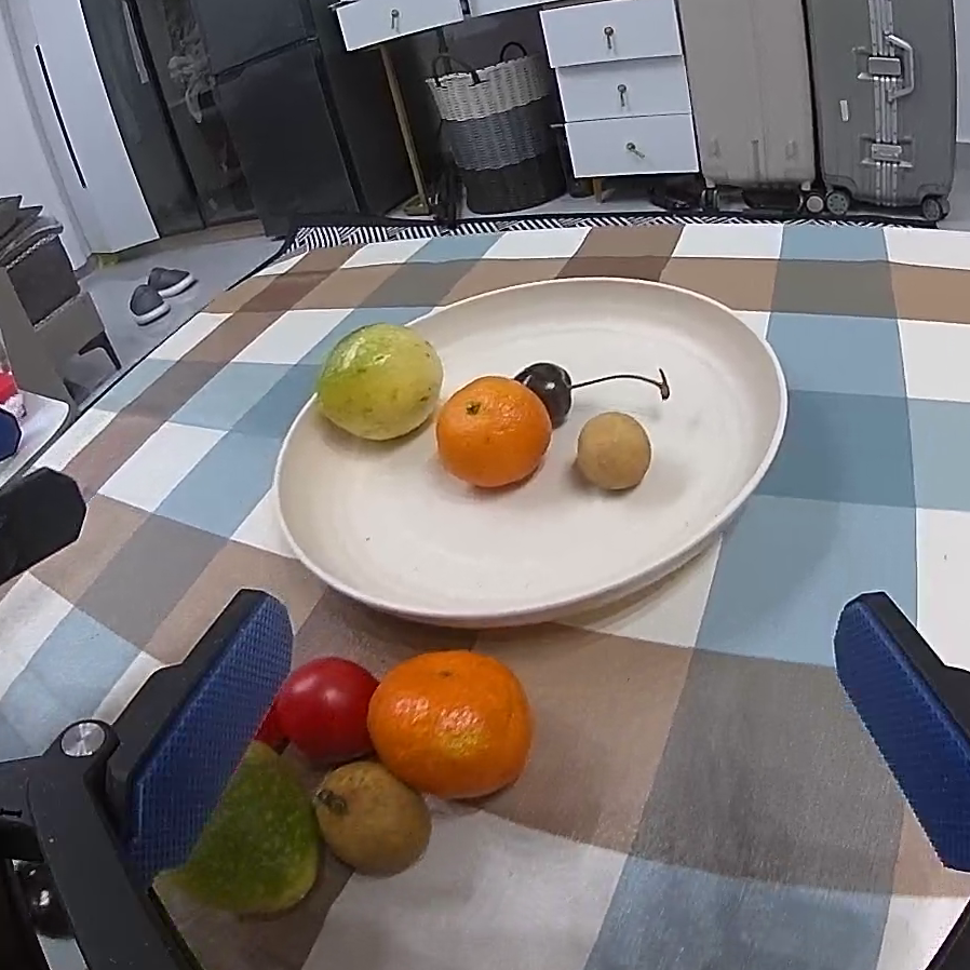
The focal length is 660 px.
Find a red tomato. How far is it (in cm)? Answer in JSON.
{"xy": [324, 708], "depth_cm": 15.5}
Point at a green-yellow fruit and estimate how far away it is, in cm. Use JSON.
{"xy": [378, 382], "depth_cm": 25.6}
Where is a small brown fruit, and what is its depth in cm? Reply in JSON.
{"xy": [374, 816], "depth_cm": 13.0}
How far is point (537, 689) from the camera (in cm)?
18.1
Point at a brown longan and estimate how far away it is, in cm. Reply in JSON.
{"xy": [611, 449], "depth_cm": 22.5}
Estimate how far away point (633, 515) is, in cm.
22.5
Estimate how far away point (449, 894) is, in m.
0.13
